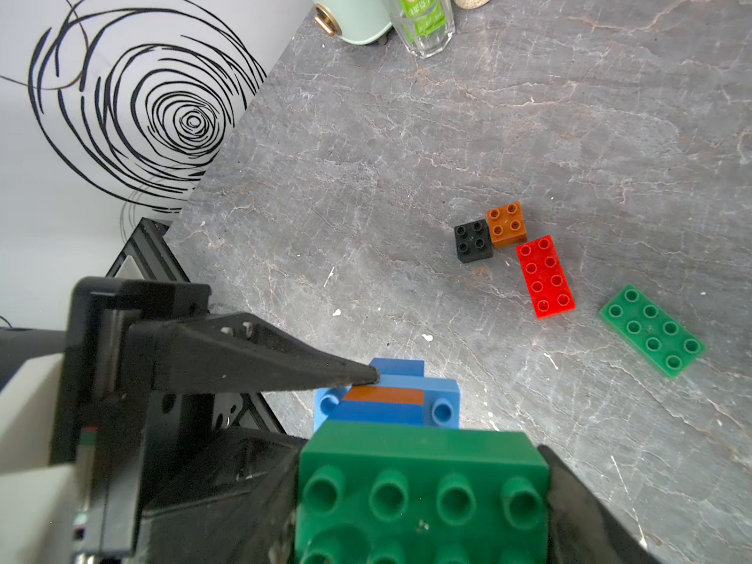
Tell me the sideways offset of the small green brick at pixel <674, 347> relative to the end effector. A rough figure will do.

I'd say 184 millimeters to the right.

Need the left-right offset of the orange brick at pixel <505, 218> wrt the fingertips. A rough figure will do.

I'd say 79 millimeters to the right.

Give the along-axis distance from the fingertip plane to the orange brick at pixel <505, 218>. A rough figure will do.

230 millimeters forward.

How far to go forward till I'm level with the small green brick at pixel <674, 347>? A rough figure will do.

124 millimeters more.

